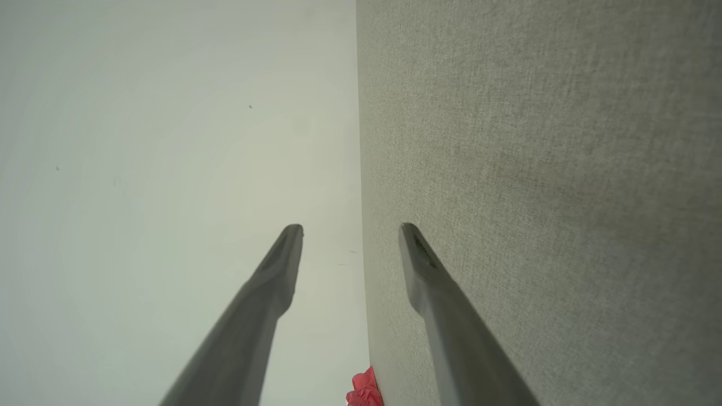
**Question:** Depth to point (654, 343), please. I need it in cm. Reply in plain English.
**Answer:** Looking through the camera, point (654, 343) is about 8.6 centimetres away.

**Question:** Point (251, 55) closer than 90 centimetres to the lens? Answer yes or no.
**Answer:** Yes

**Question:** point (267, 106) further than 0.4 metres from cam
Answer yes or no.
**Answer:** Yes

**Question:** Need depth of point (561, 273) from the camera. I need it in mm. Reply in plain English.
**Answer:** From the lens, point (561, 273) is about 118 millimetres away.

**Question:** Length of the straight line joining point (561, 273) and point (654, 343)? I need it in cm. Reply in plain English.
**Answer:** The vector from point (561, 273) to point (654, 343) has a length of 3.7 centimetres.

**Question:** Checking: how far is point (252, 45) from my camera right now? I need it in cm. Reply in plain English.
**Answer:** From the lens, point (252, 45) is about 49.9 centimetres away.

